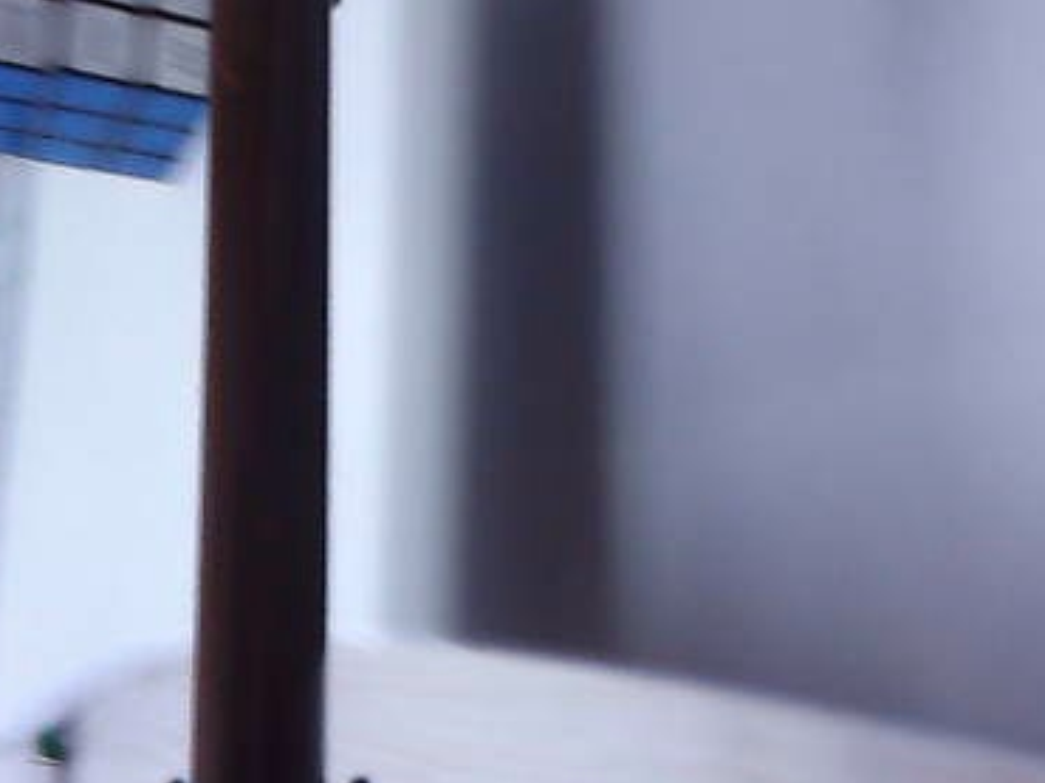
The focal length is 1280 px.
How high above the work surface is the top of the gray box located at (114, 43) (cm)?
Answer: 3.5
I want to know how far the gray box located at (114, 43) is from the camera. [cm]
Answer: 29.4
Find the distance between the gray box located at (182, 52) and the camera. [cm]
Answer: 30.0
